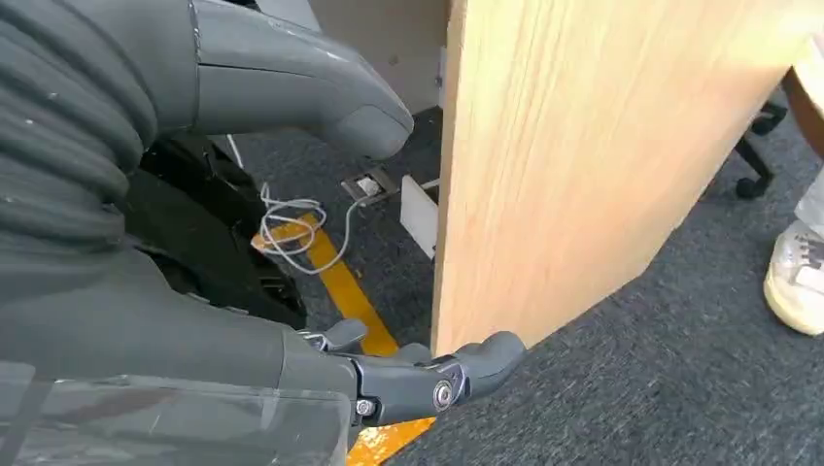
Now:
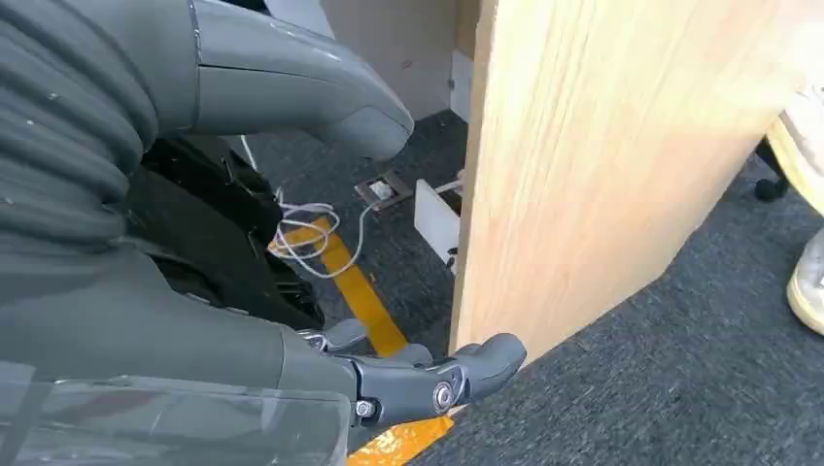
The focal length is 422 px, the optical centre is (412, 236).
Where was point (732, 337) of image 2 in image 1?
[710, 333]
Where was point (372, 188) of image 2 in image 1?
[359, 185]
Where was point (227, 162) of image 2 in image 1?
[209, 157]
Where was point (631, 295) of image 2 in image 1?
[612, 292]
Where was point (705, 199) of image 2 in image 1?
[685, 197]
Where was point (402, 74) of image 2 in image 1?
[390, 70]
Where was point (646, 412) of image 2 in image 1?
[626, 406]
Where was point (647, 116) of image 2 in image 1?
[623, 115]
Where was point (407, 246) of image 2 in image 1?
[393, 242]
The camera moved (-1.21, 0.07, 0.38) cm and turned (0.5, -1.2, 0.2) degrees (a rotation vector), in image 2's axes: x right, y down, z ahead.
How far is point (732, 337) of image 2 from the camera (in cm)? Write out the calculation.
Match in image 1: (710, 333)
Lens distortion: small
Without the rotation = (710, 333) rotated by (-0.5, 1.2, -0.2) degrees = (724, 337)
Shift in x = 724 - 732 = -8 px, too small to triangulate
Depth by eye ≈ 87.6 cm
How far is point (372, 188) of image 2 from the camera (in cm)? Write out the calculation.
Match in image 1: (359, 185)
Lens distortion: small
Without the rotation = (359, 185) rotated by (-0.5, 1.2, -0.2) degrees = (368, 189)
Shift in x = 368 - 372 = -4 px, too small to triangulate
Depth by eye ≈ 114.4 cm
